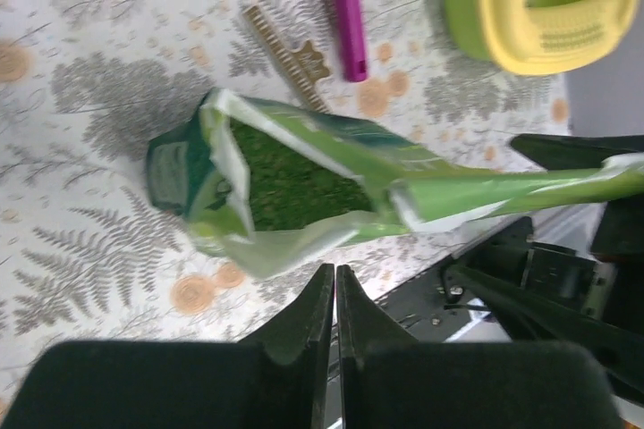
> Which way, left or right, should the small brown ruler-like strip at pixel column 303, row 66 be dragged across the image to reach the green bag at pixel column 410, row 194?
Right
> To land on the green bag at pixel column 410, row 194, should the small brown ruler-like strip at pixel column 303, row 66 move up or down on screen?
Down
